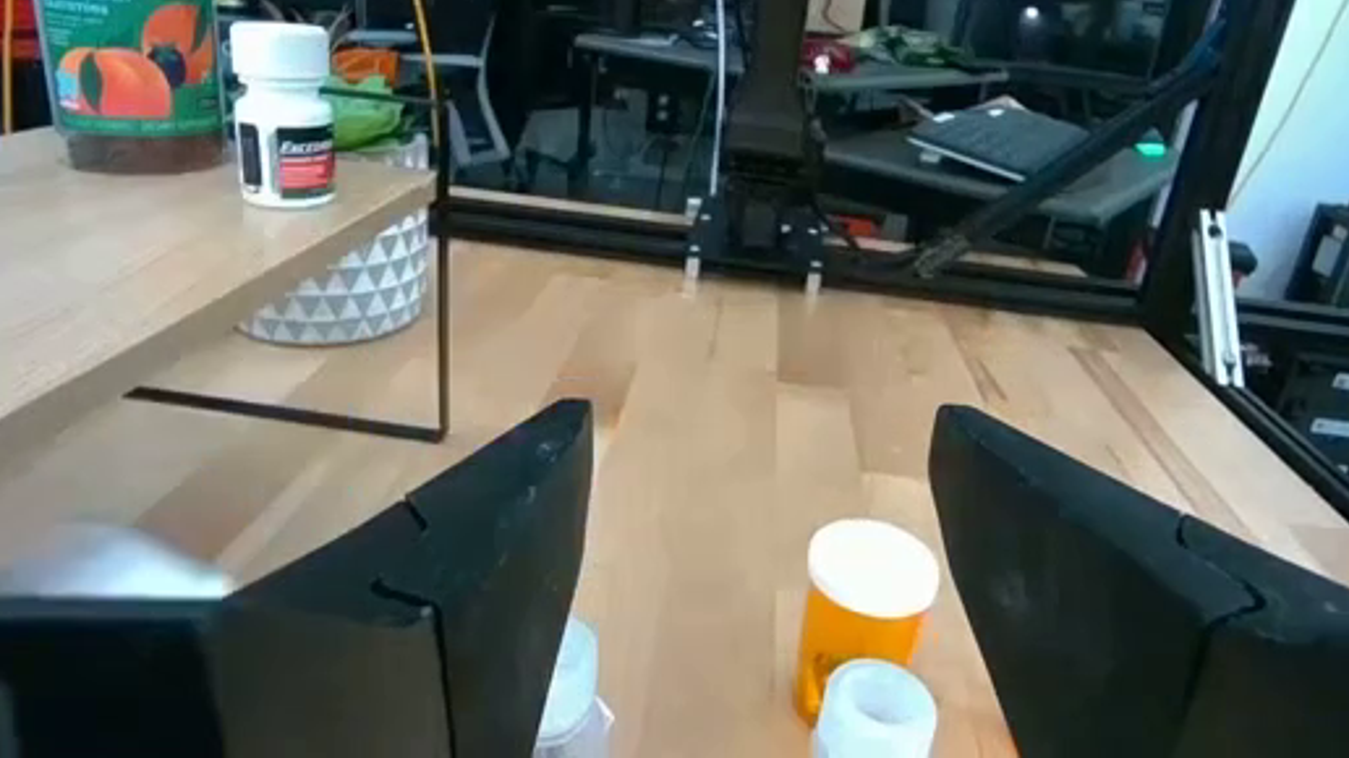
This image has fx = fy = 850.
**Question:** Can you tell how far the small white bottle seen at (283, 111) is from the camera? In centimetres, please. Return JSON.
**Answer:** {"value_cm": 32}

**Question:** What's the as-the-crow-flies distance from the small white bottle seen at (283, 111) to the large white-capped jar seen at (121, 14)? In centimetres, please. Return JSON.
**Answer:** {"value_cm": 8}

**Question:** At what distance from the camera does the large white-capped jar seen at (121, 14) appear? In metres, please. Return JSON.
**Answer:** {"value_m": 0.33}

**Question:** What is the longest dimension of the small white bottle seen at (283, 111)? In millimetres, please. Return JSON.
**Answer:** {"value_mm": 69}

